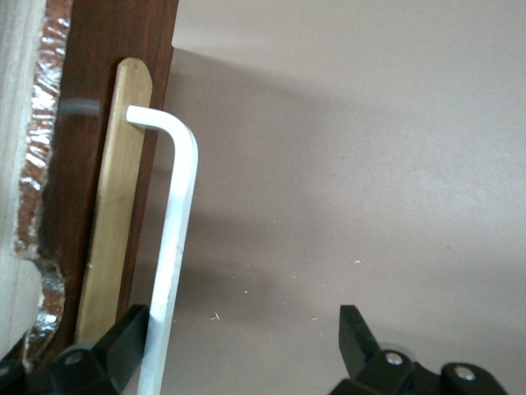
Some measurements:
> Where is the handle left-right relative to the gripper fingers, and how far (centimeters)? Roughly is fine.
Left 5 cm.
